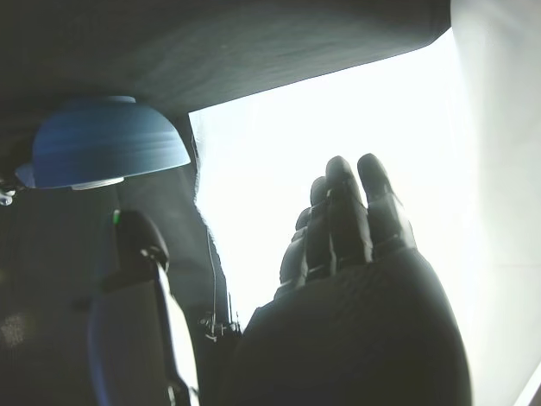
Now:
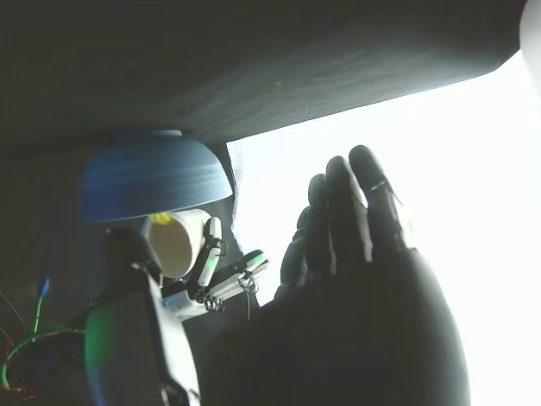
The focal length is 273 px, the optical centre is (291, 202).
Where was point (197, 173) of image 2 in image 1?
[154, 139]
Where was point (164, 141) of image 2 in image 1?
[118, 106]
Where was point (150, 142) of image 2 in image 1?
[103, 108]
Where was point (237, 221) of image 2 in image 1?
[200, 195]
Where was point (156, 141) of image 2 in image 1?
[110, 107]
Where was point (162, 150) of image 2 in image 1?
[116, 116]
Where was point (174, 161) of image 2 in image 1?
[130, 126]
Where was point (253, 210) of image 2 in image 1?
[216, 182]
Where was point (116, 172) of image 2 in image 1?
[69, 137]
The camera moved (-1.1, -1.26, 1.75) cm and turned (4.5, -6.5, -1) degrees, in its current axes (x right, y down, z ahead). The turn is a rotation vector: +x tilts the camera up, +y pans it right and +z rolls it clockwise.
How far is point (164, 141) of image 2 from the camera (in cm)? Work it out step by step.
Match in image 1: (118, 106)
Lens distortion: small
Corrected for the turn = (118, 106) rotated by (-4.5, 6.5, 1) degrees = (163, 132)
Parallax in y = 132 - 141 = -9 px, too small to triangulate
Estimated depth ≈ 22.3 cm
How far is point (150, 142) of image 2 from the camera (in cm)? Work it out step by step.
Match in image 1: (103, 108)
Lens distortion: too large to triangulate
Estimated depth ≈ 21.8 cm
